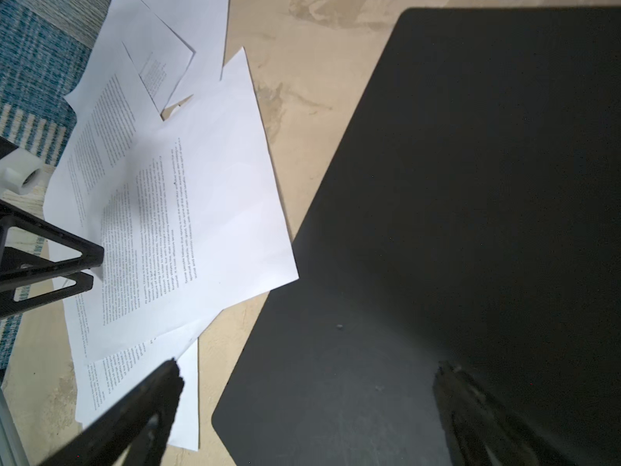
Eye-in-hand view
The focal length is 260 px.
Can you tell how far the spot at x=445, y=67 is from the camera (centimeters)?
Around 15.2 centimeters
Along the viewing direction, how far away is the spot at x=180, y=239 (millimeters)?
Around 251 millimeters
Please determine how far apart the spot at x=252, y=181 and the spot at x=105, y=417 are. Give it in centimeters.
Around 17.0 centimeters
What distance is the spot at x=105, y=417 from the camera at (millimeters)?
Around 68 millimeters
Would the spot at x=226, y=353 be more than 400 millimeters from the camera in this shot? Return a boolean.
False
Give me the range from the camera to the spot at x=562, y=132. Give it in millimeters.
Around 122 millimeters
